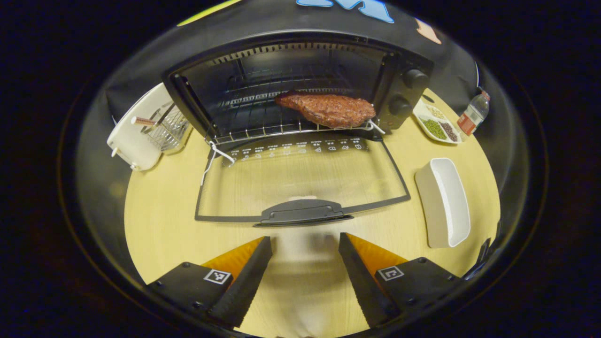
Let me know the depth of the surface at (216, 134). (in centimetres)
It's 22.0 cm away.
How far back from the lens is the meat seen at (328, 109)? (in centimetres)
That's 17.1 cm.
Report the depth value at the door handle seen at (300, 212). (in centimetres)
Somewhere near 17.5 cm.
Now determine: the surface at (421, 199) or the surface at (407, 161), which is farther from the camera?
Looks like the surface at (407, 161).
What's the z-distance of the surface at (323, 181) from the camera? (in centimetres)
I'd estimate 21.2 cm.
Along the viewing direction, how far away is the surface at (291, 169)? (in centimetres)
It's about 22.6 cm away.
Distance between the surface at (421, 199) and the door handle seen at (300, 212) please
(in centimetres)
Around 19.3 cm.
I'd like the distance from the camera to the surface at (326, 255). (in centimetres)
16.3 cm or so.
